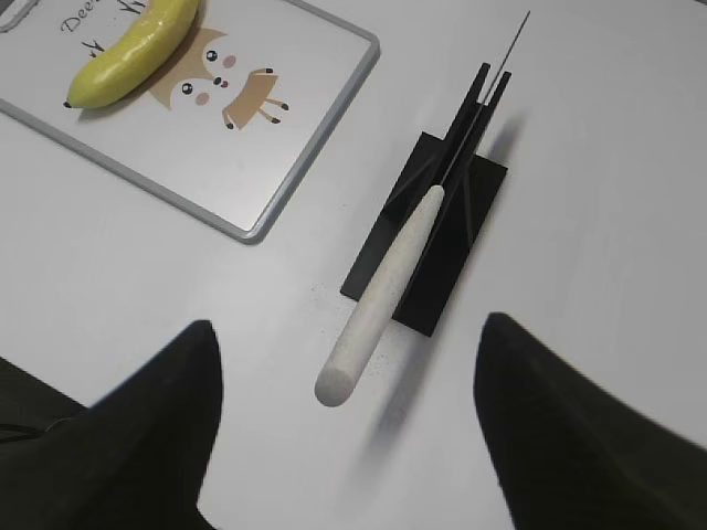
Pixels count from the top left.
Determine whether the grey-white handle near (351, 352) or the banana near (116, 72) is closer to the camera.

the grey-white handle

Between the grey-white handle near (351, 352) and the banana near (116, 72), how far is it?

33.1 cm

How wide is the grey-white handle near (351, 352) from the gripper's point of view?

1.8 cm

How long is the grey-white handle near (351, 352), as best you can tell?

13.2 cm

